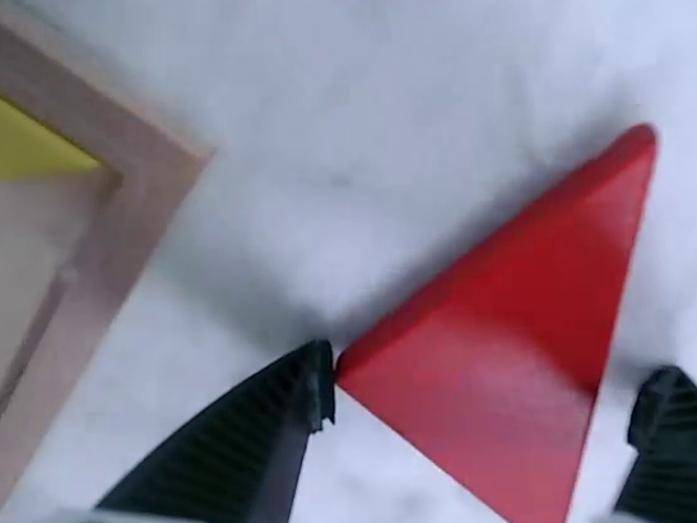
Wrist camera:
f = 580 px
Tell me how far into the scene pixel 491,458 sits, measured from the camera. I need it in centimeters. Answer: Estimated at 13.2 centimeters.
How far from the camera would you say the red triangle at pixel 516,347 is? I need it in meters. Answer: 0.117 meters from the camera.
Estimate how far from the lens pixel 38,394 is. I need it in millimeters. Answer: Close to 142 millimeters.
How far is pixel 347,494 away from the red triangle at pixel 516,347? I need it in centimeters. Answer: About 7.1 centimeters apart.
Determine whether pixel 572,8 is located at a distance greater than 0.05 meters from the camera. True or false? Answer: true
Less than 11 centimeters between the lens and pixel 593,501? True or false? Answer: false
